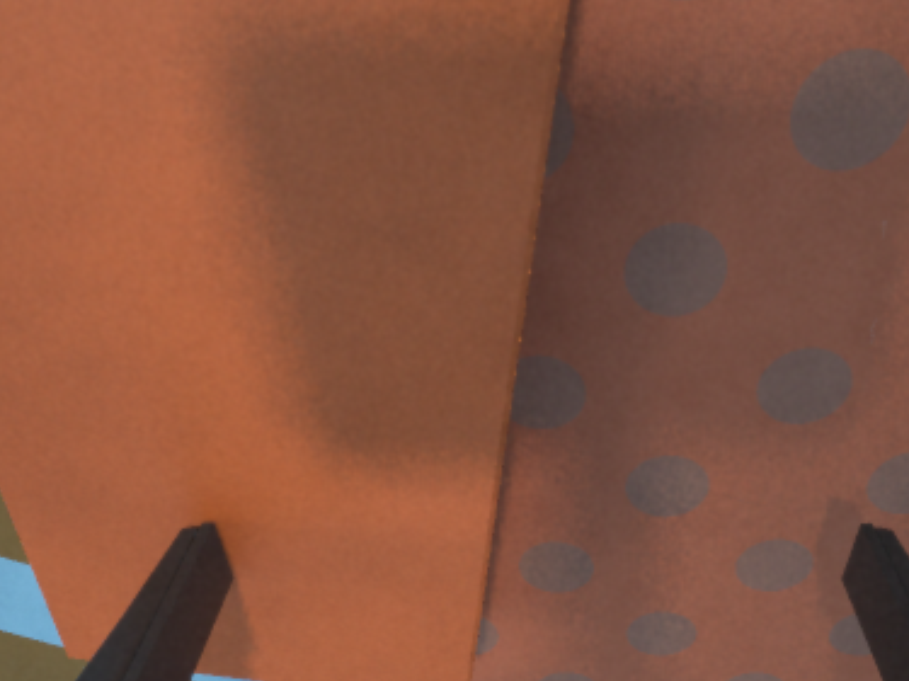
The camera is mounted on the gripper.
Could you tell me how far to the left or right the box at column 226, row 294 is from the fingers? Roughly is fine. Left by 36 mm
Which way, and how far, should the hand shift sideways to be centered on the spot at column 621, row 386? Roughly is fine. Right by 13 mm
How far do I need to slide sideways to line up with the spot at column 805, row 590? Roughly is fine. Right by 51 mm
